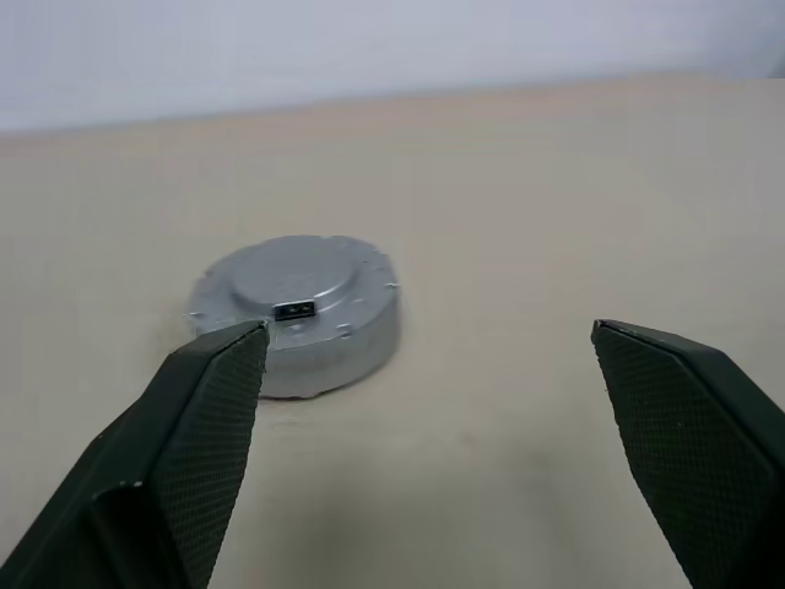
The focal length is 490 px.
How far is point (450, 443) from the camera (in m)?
0.166
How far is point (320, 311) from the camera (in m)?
0.186
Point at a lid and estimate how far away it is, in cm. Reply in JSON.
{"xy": [293, 275], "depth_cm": 19.7}
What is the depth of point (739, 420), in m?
0.061
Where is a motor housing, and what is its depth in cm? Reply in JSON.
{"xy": [330, 355], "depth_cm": 18.0}
